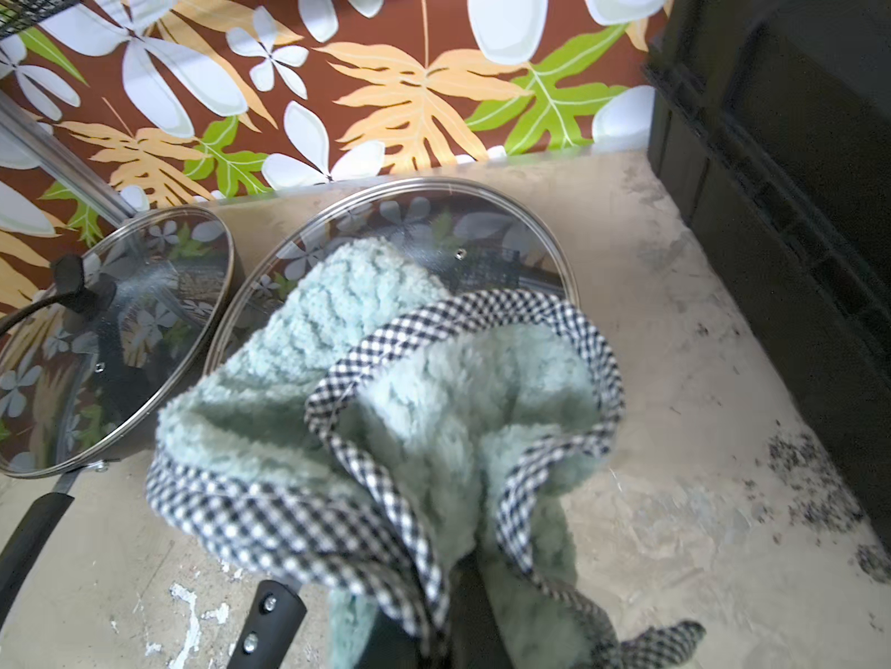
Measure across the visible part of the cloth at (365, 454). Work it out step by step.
True span ≈ 9.6 cm
Endpoints: (156, 454), (607, 454)
Apparent span = 607 − 156 = 451 px
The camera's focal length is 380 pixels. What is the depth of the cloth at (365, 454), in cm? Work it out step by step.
Distance from the camera = focal length × true span ÷ apparent span = 380 × 9.6 ÷ 451 = 8.1 cm
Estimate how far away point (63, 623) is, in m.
0.351
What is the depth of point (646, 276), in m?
0.348
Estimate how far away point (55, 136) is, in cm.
63.3
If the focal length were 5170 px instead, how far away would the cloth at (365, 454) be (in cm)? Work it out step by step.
Distance from the camera = focal length × true span ÷ apparent span = 5170 × 9.6 ÷ 451 = 110.0 cm
